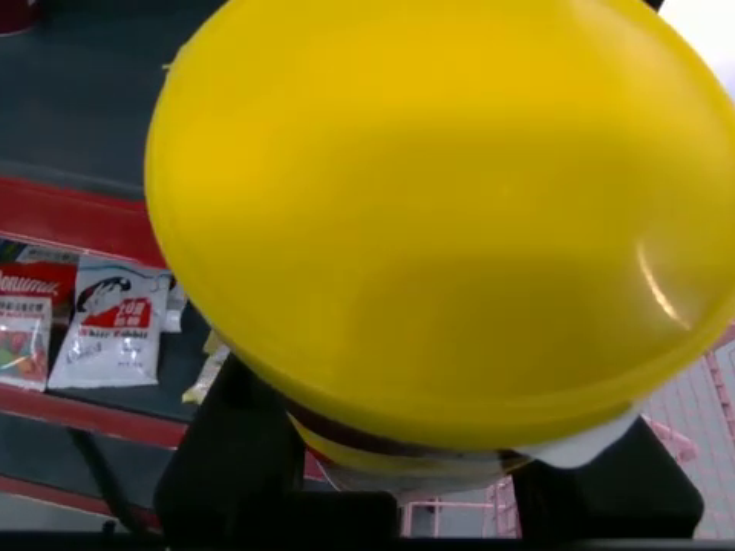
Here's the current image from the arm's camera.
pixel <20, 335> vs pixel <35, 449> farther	pixel <35, 449>
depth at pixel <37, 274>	66.9 cm
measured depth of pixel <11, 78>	34.4 cm
